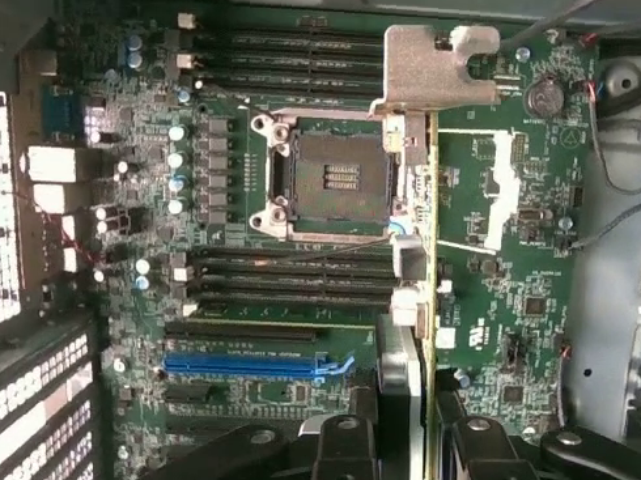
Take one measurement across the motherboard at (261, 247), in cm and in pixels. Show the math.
Physical span ~ 28.9 cm
Endpoints: (78, 239), (570, 261)
Span in the image = sqrt((570 - 78)**2 + (261 - 239)**2) = 492 px
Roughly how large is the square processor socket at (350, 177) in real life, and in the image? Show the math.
Physical span ~ 5.5 cm
Endpoints: (293, 175), (390, 179)
Span in the image = sqrt((390 - 293)**2 + (179 - 175)**2) = 97 px
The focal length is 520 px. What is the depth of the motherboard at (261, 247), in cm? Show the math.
Distance = focal length * physical span / span in the image = 520 * 28.9 / 492 = 30.5 cm
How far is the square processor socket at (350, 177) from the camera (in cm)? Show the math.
Distance = focal length * physical span / span in the image = 520 * 5.5 / 97 = 29.5 cm
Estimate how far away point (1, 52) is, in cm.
22.2
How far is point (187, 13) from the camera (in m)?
0.265
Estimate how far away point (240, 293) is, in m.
0.304
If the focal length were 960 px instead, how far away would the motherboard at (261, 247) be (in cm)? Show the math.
Distance = focal length * physical span / span in the image = 960 * 28.9 / 492 = 56.4 cm
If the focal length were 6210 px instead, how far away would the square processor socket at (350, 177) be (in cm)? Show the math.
Distance = focal length * physical span / span in the image = 6210 * 5.5 / 97 = 352.1 cm
